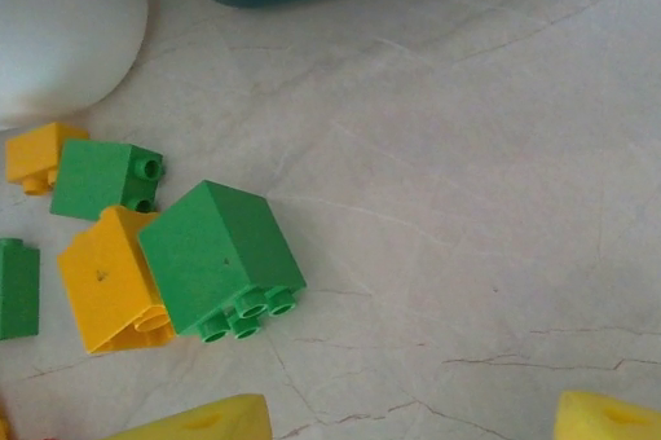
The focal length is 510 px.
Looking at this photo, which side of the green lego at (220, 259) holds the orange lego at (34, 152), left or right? Left.
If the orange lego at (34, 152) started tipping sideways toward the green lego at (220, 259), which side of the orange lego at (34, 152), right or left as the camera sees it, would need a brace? Right.
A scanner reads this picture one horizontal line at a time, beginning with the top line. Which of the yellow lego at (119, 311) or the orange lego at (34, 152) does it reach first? The orange lego.
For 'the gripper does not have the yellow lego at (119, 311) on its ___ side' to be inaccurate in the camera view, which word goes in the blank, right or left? Left.
